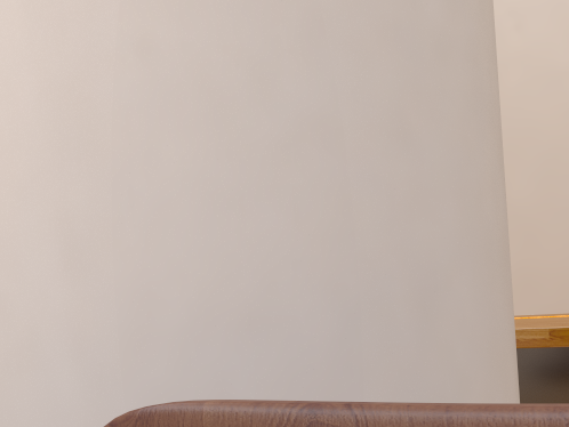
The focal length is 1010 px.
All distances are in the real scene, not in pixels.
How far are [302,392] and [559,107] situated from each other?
15.2 ft

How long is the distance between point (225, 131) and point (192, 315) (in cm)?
11

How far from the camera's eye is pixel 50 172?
62 centimetres

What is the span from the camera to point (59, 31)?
623mm

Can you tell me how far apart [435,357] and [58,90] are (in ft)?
0.93

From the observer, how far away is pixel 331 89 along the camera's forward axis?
2.01 ft

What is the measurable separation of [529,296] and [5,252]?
4.63m

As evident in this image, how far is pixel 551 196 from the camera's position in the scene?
4990 mm

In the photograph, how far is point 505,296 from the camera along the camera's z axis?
0.71m

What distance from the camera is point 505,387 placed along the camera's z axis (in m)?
0.69

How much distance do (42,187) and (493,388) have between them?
0.32m

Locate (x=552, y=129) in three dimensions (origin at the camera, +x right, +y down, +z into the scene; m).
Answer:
(1.33, -0.42, 5.00)

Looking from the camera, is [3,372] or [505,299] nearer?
[3,372]

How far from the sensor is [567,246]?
494 cm

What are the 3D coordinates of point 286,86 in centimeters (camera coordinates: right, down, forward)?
(0, -7, 61)

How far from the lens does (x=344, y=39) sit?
2.03ft

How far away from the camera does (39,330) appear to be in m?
0.62

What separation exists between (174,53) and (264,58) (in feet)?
0.17

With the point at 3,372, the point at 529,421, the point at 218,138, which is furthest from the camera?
the point at 3,372

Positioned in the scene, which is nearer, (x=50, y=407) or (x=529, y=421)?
(x=529, y=421)

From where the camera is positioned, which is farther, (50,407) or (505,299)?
(505,299)

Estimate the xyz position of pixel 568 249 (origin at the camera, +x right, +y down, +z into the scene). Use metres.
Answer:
(1.40, 0.18, 4.93)

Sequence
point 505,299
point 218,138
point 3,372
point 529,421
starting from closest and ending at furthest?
point 529,421 < point 218,138 < point 3,372 < point 505,299
